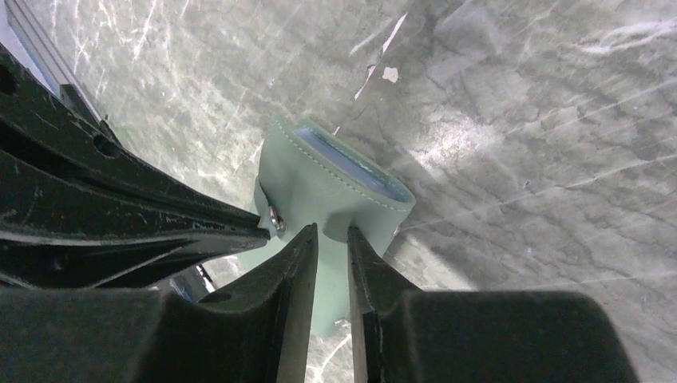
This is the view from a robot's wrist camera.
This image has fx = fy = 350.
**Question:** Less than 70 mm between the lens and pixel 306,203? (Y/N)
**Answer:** N

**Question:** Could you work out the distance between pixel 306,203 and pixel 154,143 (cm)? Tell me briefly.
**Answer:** The 3D distance between pixel 306,203 and pixel 154,143 comes to 22.3 cm.

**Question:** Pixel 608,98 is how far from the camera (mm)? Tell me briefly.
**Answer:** The range from the camera to pixel 608,98 is 101 mm.

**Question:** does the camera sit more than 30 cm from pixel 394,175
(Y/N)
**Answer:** N

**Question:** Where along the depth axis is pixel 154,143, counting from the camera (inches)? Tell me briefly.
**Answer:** From the lens, pixel 154,143 is about 12.2 in away.

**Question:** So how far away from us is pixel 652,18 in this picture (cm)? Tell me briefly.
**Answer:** The z-distance from the camera to pixel 652,18 is 9.1 cm.

